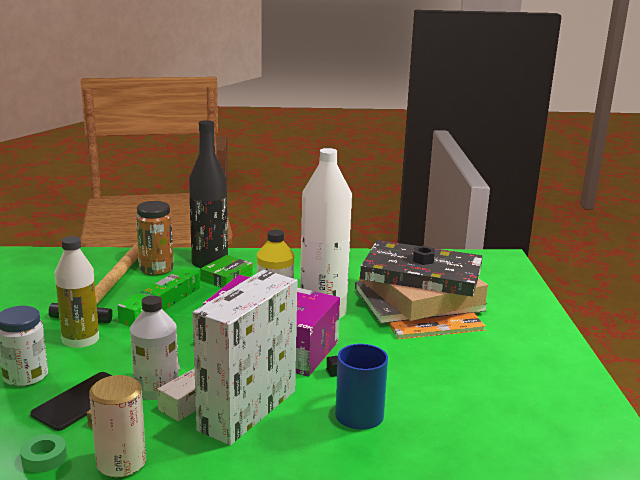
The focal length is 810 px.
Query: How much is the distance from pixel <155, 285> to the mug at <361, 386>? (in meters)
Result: 0.53
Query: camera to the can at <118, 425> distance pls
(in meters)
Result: 1.04
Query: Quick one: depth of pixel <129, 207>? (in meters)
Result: 2.59
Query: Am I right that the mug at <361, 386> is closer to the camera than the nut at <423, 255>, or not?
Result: Yep
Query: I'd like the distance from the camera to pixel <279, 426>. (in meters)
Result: 1.19
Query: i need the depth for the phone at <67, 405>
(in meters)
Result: 1.21
